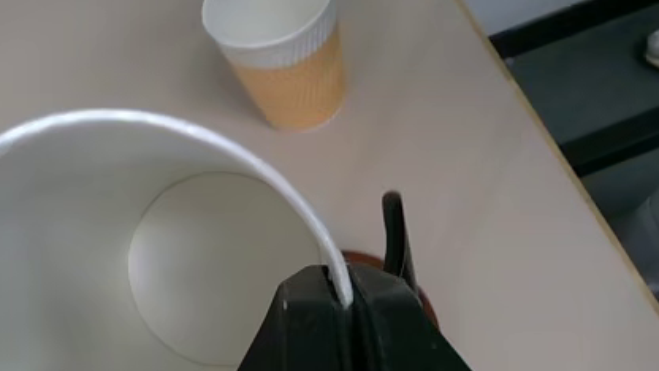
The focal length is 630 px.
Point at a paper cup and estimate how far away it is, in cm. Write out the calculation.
Location: (271, 5)
Edge pixels: (220, 46), (338, 33)
Apparent size = √((338 - 220)² + (46 - 33)²) = 119 px
Physical size ≈ 6.2 cm
Depth = focal length · physical size / apparent size = 630 · 6.2 / 119 = 32.8 cm
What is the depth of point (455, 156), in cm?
34.0
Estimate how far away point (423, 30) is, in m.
0.381
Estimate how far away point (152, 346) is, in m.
0.159
